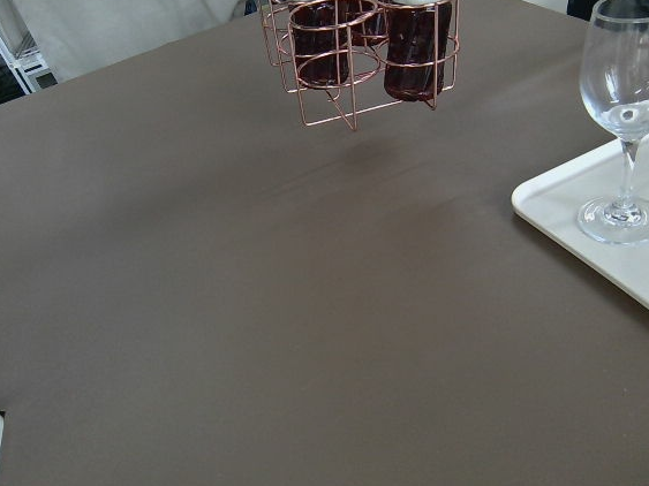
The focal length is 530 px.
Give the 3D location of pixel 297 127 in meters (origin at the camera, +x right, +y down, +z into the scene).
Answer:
(-0.040, -0.176, 0.803)

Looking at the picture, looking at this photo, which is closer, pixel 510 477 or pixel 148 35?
pixel 510 477

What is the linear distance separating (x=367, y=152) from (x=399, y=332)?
308 mm

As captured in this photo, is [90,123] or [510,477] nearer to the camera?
[510,477]

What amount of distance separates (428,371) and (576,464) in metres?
0.118

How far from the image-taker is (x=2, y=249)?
0.746 metres

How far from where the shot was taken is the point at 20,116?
1199 mm

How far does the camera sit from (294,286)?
21.15 inches

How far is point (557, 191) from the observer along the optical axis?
0.544 m

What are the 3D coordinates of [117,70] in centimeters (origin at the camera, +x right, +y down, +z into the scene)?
(-51.0, -42.4, 128.6)

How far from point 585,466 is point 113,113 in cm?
100.5

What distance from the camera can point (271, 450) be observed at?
405mm

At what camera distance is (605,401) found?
0.372 m

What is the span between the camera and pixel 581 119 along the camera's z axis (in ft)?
2.081

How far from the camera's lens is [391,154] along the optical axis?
67.9cm

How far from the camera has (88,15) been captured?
1.792 m

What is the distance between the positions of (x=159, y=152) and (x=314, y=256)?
42.3 centimetres

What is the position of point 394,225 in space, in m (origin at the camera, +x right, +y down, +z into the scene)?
(0.075, -0.019, 0.571)

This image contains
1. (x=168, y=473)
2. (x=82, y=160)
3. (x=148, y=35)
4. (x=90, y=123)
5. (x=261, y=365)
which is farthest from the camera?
(x=148, y=35)

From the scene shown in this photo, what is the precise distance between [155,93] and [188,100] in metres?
0.123

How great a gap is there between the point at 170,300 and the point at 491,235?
1.108 ft

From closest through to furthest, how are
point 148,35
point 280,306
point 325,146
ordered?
point 280,306 → point 325,146 → point 148,35

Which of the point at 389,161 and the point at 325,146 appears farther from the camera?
the point at 325,146
